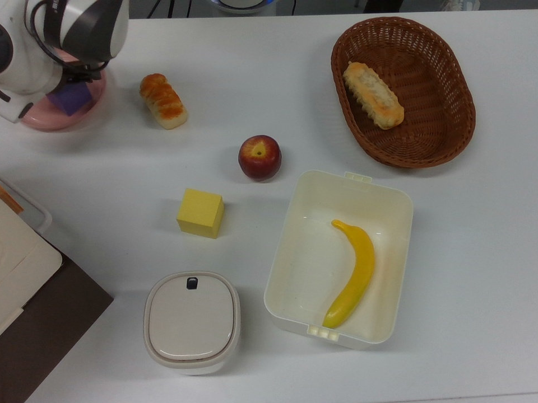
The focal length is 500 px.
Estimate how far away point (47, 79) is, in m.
0.728
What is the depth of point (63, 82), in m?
0.817
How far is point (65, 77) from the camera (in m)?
0.821
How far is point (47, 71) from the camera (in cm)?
71.9
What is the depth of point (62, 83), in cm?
81.7
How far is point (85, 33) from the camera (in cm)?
64.4
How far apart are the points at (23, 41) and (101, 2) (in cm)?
10.9
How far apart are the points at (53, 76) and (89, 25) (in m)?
0.141
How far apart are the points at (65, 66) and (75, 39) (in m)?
0.191
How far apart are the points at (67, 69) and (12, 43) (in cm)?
22.5
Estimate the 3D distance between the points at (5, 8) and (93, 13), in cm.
10.1
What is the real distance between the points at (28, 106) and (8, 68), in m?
0.154
